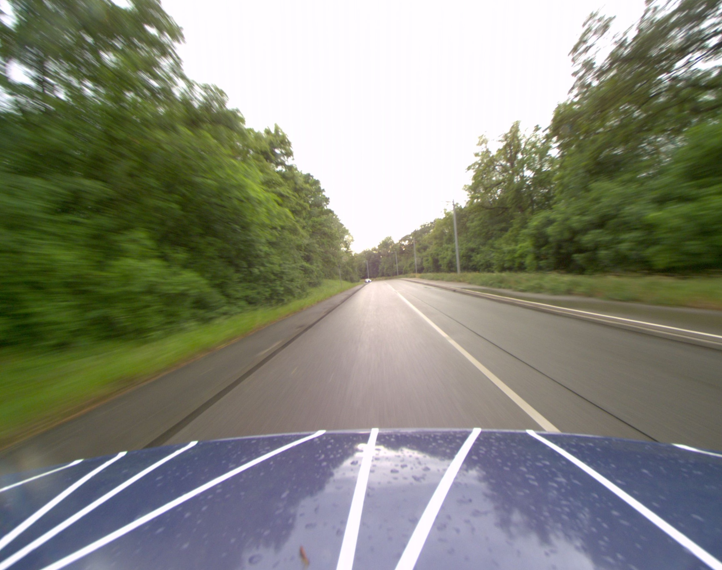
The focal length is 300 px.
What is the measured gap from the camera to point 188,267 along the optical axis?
11.9 meters

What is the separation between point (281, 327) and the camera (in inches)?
396

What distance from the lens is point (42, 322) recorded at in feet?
19.6

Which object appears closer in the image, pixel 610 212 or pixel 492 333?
pixel 492 333

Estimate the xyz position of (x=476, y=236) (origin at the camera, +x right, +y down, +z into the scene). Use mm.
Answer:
(17313, -7284, 43967)

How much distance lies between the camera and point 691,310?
25.2 feet

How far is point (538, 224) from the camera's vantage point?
18.3 meters

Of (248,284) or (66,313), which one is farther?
(248,284)

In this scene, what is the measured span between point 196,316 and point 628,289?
14688mm

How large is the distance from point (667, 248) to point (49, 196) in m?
18.0

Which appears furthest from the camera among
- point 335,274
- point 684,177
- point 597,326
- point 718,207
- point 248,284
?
point 335,274

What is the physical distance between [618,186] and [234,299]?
18.3 meters

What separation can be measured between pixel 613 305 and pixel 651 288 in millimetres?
1132

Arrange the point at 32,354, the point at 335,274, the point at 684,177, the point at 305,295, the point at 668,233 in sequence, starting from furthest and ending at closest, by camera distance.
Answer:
the point at 335,274 → the point at 305,295 → the point at 684,177 → the point at 668,233 → the point at 32,354

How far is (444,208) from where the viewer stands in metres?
60.8

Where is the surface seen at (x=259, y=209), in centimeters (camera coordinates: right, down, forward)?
(-368, -275, 1117)

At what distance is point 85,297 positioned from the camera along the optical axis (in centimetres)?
746

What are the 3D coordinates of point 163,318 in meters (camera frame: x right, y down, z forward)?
(-5.18, 0.88, 8.29)

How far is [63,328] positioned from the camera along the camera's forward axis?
626 centimetres

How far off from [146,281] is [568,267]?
21.3 meters

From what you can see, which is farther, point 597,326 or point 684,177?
point 684,177

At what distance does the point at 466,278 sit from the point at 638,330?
2221 centimetres

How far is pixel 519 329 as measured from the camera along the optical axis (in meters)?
7.93
